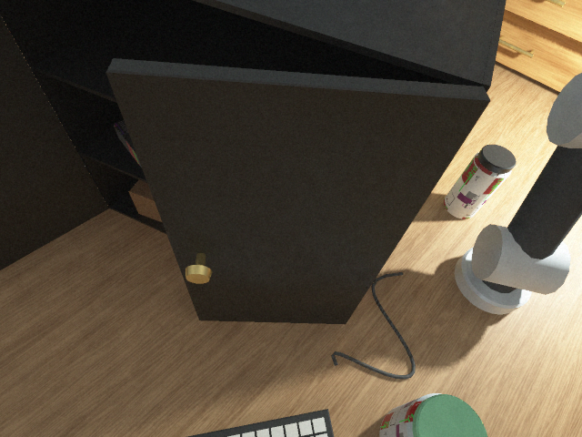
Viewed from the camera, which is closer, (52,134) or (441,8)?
(441,8)

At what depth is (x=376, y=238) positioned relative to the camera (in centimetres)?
35.7

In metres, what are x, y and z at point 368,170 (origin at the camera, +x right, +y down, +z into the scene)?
(0.060, -0.037, 0.274)

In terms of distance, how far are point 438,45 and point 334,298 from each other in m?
0.330

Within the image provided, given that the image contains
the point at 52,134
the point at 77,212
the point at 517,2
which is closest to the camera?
the point at 52,134

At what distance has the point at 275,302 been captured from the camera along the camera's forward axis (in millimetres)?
496

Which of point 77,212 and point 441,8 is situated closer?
point 441,8

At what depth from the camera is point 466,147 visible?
853 mm

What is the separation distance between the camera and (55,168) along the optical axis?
0.532 metres

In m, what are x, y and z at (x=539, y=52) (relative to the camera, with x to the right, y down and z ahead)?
(0.687, -0.458, 0.974)

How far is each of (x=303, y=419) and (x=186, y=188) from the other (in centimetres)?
36.7

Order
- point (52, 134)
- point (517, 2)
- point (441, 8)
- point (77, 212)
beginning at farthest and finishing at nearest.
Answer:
1. point (517, 2)
2. point (77, 212)
3. point (52, 134)
4. point (441, 8)

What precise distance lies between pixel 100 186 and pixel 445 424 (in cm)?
61.6

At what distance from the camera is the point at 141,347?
52.9 centimetres

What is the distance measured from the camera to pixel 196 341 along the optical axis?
0.540m

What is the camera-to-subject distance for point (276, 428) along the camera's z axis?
0.469 metres

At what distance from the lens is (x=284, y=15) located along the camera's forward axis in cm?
25.9

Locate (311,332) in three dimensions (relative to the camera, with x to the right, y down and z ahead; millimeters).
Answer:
(33, 182, 563)

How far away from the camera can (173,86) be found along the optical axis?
21.3cm

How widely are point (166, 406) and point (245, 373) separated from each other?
11.3cm

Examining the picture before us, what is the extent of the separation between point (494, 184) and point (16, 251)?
81.8 centimetres

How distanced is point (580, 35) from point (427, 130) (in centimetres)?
93.8
